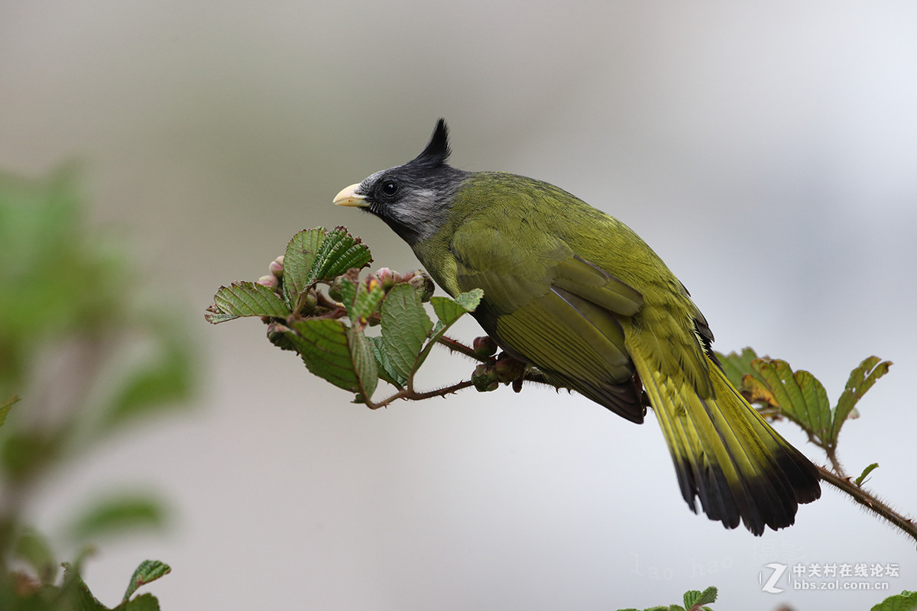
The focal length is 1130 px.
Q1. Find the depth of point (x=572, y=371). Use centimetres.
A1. 43.0 centimetres

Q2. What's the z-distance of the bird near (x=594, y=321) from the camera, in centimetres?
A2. 44.3 centimetres

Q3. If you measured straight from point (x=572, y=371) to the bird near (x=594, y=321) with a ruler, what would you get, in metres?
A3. 0.025 metres

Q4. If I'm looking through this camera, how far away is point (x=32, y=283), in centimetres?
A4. 22.1 centimetres

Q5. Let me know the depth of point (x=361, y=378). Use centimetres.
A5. 31.4 centimetres

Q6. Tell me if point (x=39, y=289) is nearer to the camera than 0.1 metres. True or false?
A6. False

